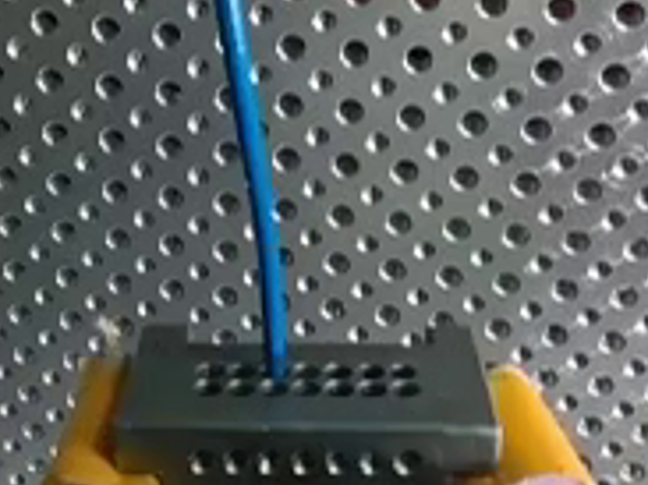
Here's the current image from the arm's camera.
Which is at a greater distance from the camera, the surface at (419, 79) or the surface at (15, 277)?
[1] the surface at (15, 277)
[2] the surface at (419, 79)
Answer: [1]
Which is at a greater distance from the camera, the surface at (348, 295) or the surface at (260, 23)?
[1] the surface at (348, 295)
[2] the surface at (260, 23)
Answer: [1]
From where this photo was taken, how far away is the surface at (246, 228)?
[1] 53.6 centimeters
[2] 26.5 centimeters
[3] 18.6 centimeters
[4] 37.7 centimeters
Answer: [4]
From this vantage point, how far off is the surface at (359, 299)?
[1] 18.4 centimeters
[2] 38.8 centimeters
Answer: [2]
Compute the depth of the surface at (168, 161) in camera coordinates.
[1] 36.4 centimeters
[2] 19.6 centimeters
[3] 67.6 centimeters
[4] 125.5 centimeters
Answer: [1]
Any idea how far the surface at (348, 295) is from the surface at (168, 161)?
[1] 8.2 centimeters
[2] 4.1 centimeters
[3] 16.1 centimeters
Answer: [1]
